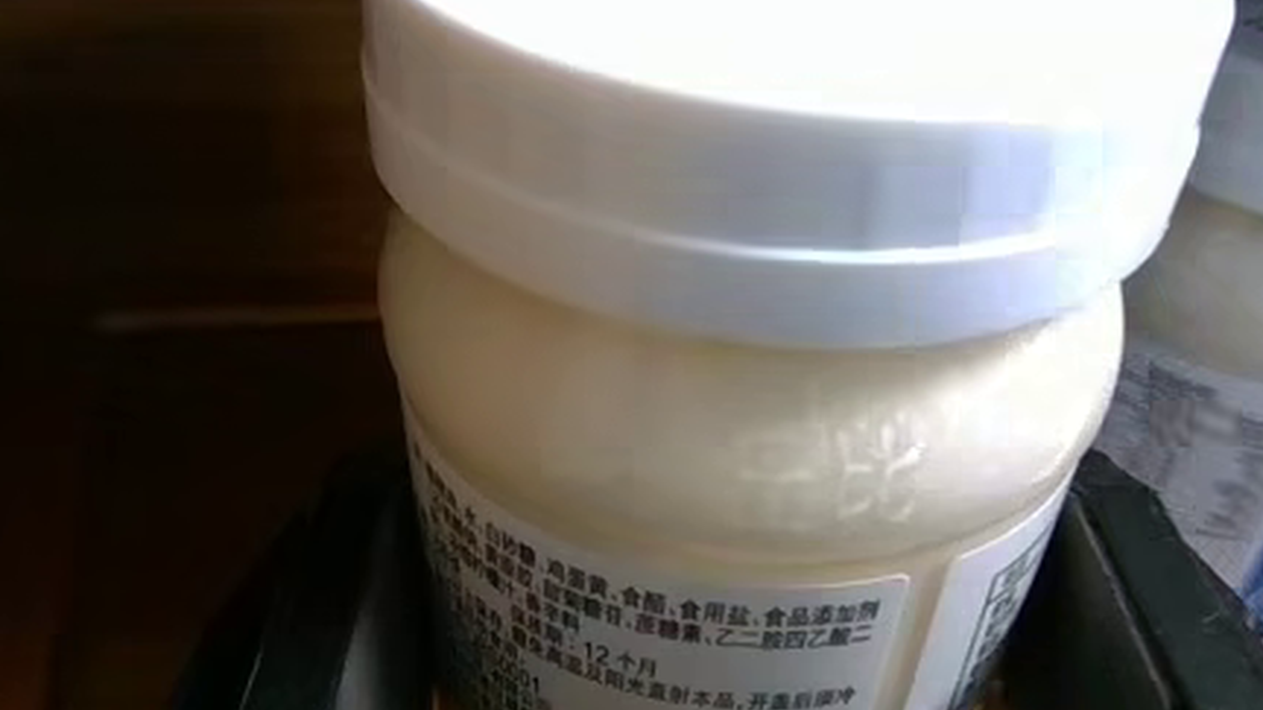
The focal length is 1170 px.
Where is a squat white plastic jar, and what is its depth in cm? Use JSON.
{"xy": [787, 135], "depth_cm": 5.4}
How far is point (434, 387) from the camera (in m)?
0.07
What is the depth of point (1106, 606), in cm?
7.8
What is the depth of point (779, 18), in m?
0.06
